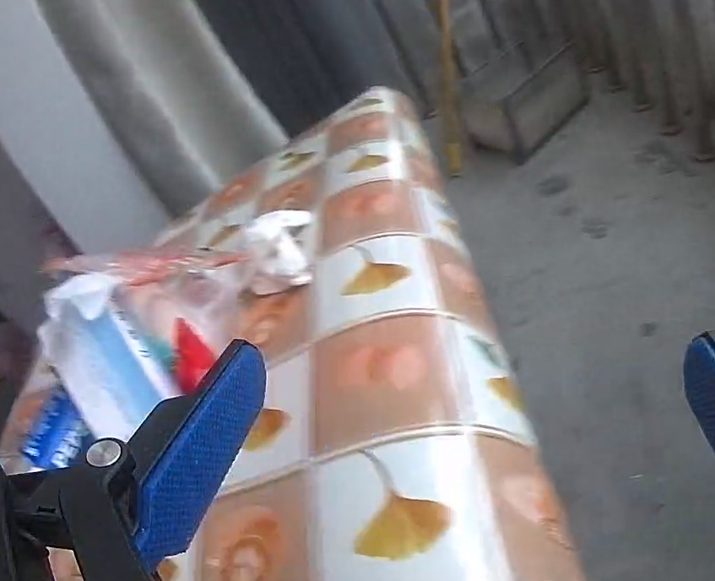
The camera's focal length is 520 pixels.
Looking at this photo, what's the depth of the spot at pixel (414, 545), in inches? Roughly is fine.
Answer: Roughly 9 inches
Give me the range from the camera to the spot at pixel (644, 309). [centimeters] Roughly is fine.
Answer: Roughly 75 centimeters
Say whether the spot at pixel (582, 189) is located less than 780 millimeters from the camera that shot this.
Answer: No
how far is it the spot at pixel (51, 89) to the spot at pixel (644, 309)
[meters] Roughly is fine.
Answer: Roughly 1.22 meters
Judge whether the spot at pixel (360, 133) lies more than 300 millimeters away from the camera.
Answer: Yes
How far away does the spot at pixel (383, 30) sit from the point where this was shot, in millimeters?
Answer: Roughly 1454 millimeters
